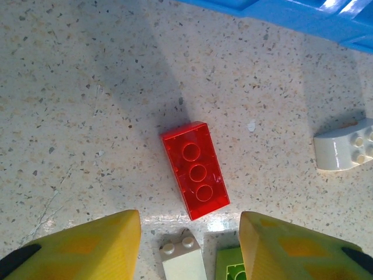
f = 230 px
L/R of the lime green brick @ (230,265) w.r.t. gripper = Right.
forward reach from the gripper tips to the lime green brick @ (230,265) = 0.047m.
